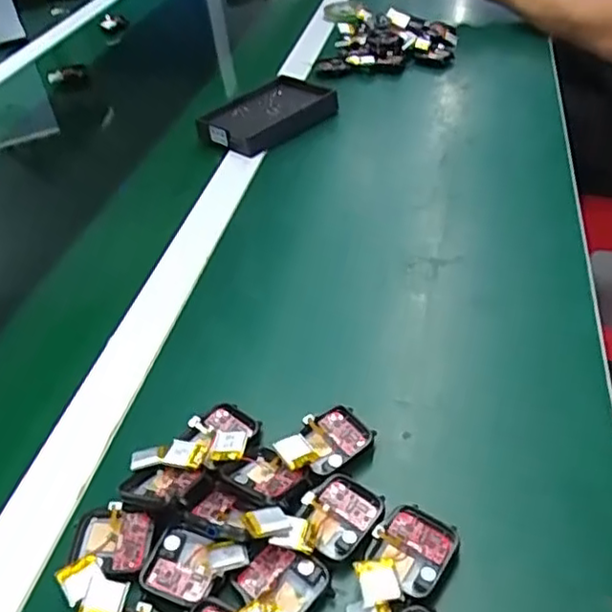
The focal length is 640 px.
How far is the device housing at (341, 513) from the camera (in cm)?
33.5
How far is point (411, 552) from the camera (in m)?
0.314
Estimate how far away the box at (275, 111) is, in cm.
70.3
